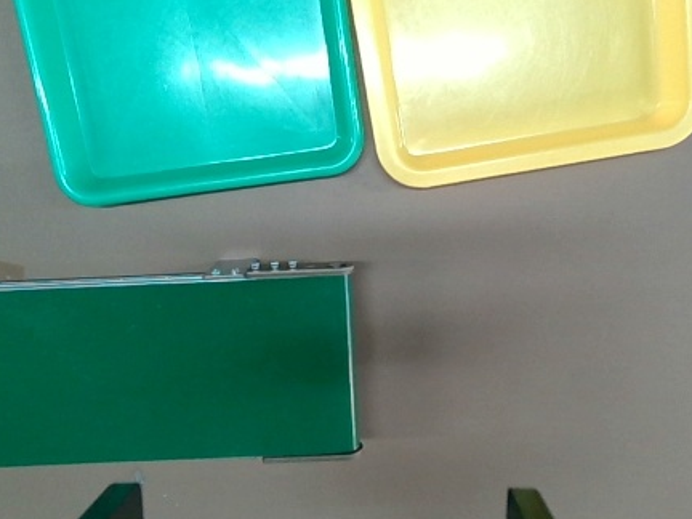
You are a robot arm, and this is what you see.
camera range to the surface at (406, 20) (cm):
49.8
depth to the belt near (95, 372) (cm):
49.2
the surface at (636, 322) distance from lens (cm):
54.2
